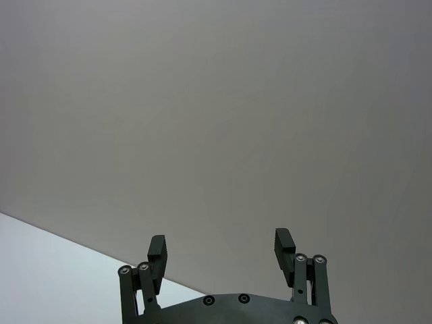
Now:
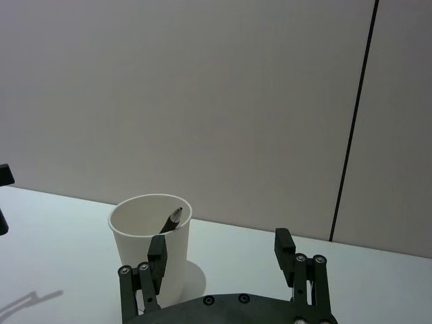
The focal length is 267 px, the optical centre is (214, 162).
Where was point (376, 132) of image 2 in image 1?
out of view
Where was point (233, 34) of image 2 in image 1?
[319, 120]
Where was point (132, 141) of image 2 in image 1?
[190, 216]
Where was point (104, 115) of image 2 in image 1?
[165, 186]
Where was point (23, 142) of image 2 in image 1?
[84, 199]
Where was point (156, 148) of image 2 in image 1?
[215, 228]
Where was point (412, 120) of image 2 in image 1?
out of view
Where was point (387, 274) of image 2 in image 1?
out of view
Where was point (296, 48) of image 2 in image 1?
[401, 142]
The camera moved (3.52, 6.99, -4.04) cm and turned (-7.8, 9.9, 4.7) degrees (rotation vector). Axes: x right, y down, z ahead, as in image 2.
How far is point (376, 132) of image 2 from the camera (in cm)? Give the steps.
Same point in image 1: out of view, so can't triangulate
Estimated depth ≈ 33.8 cm
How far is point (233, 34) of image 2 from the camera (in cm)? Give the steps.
Same point in image 1: (319, 120)
Lens distortion: small
Without the rotation = (319, 120) rotated by (7.8, -9.9, -4.7) degrees = (266, 78)
Disparity in y = 78 - 34 = 44 px
Pixels from centre = 78 - 162 = -84 px
Depth = (focal length · move down - pixels from centre · move ahead) / disparity = (267 · 6.99 - (-84) · (-4.04)) / 44 = (1866.33 - 339.36) / 44 = 1526.97 / 44 = 34.7 cm
